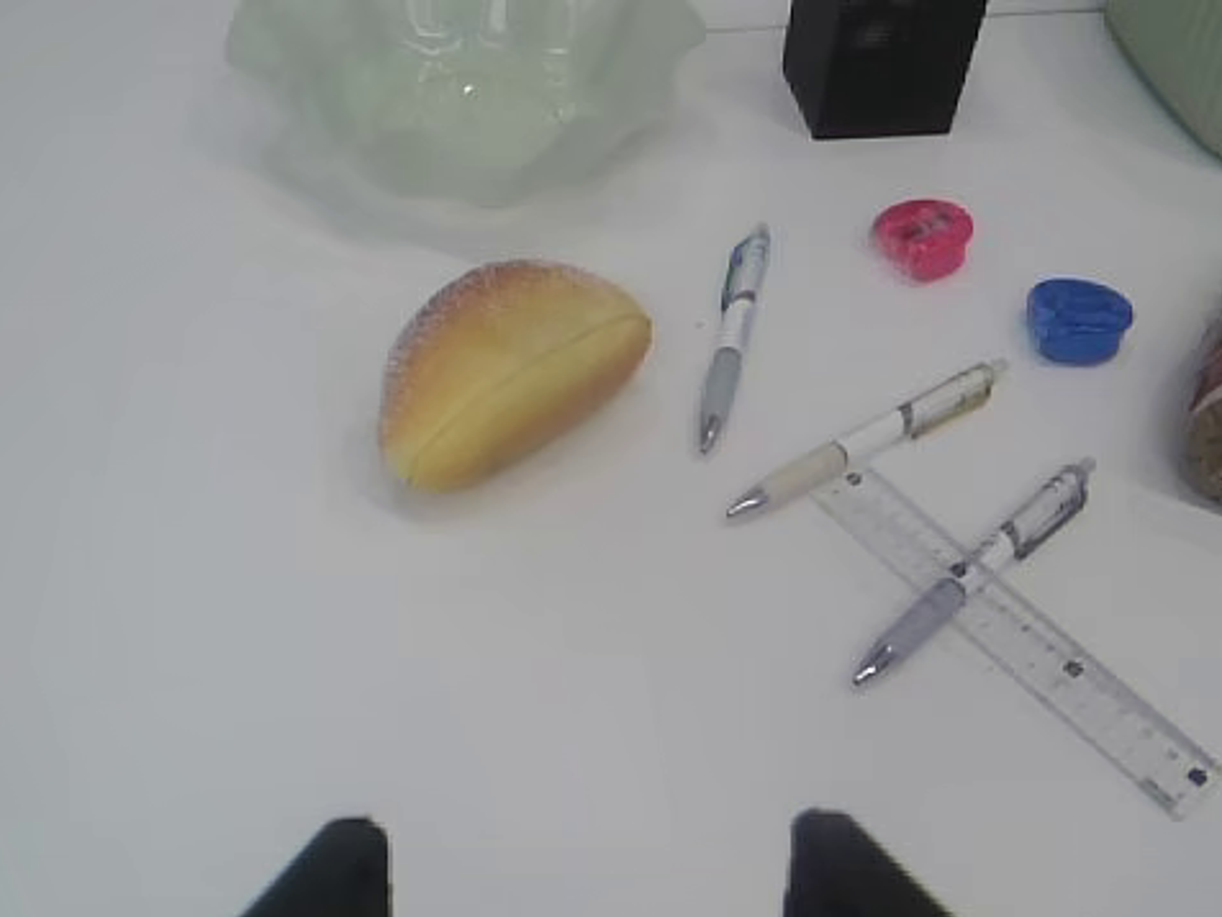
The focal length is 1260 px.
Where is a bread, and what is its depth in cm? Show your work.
Location: (519, 348)
Opposite edges: (382, 433), (619, 291)
Span in the image = sqrt((619 - 382)**2 + (433 - 291)**2) = 276 px
Actual span ~ 10.5 cm
Distance from the camera = focal length * actual span / span in the image = 1260 * 10.5 / 276 = 47.9 cm
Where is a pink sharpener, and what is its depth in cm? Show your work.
Location: (925, 237)
Opposite edges: (876, 241), (969, 241)
Span in the image = 969 - 876 = 93 px
Actual span ~ 3.9 cm
Distance from the camera = focal length * actual span / span in the image = 1260 * 3.9 / 93 = 52.8 cm
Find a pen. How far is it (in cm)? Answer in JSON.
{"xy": [1051, 512], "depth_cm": 46.8}
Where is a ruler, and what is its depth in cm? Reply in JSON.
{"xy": [1146, 746], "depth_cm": 41.2}
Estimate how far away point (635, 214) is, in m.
0.59
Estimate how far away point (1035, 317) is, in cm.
53.3
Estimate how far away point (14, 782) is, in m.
0.39
